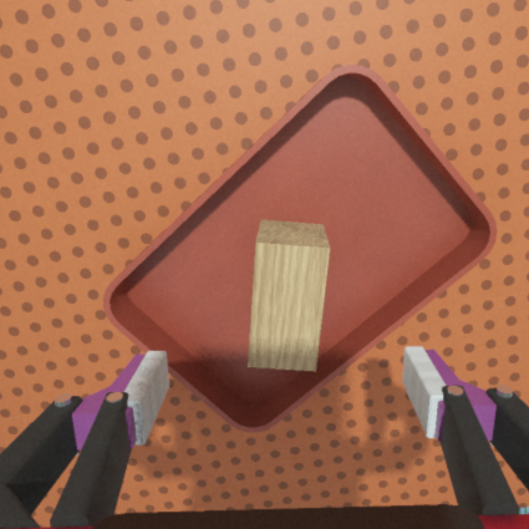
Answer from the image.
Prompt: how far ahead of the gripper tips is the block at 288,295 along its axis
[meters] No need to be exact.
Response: The block at 288,295 is 0.04 m ahead.

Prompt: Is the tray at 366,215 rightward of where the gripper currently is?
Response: Yep.

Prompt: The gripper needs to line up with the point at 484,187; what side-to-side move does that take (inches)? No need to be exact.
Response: It's 4 in to the right.

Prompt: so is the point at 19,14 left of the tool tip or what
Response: Yep.

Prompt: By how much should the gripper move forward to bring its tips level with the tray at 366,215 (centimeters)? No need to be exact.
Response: The tray at 366,215: 9 cm.

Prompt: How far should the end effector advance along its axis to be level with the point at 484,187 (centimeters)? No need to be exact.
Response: Estimated 9 cm.

